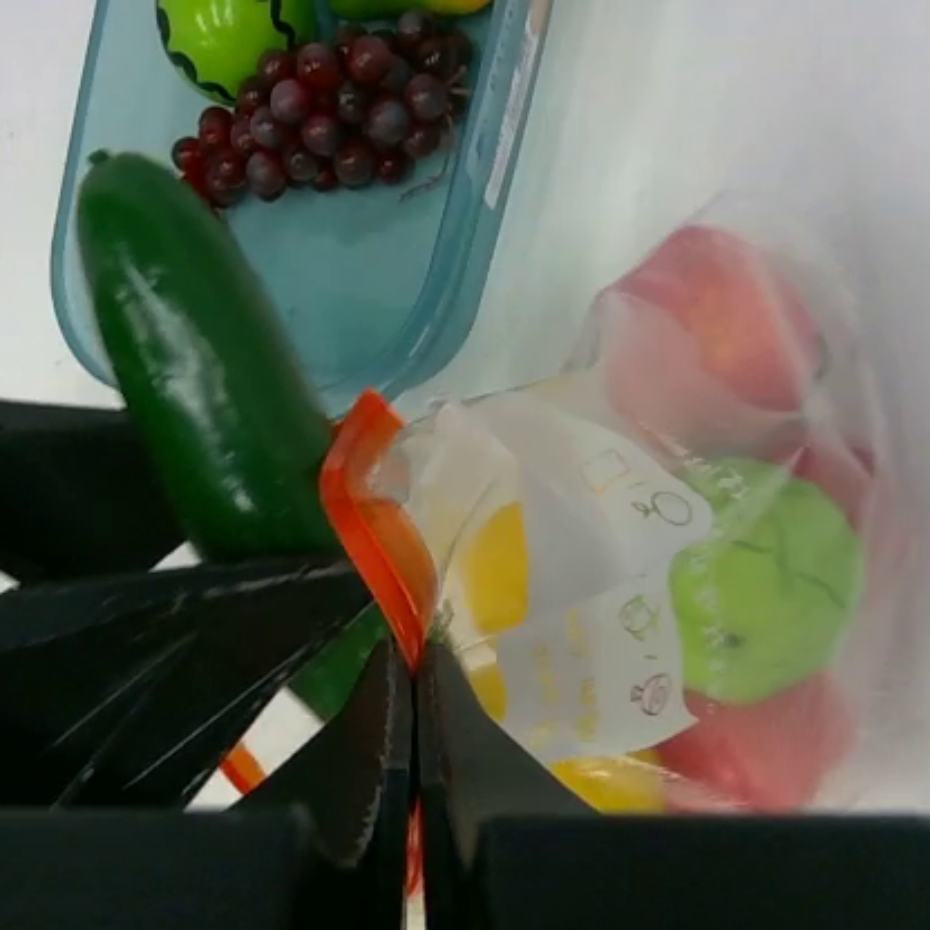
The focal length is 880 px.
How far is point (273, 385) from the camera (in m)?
0.17
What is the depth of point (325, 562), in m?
0.17
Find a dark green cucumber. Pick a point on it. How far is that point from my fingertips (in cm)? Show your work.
Where the fingertips would meet: at (414, 660), depth ≈ 14.9 cm
Dark green cucumber: at (233, 425), depth ≈ 17.0 cm
Forward = object depth − fingertip depth = 17.0 − 14.9 = 2.1 cm
Right of the fingertips ≈ -3.5 cm
Down from the fingertips ≈ -4.3 cm
Total distance = √(forward² + right² + down²) = √(2.1² + (-3.5)² + (-4.3)²) = 5.9 cm
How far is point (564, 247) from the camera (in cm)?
42.6
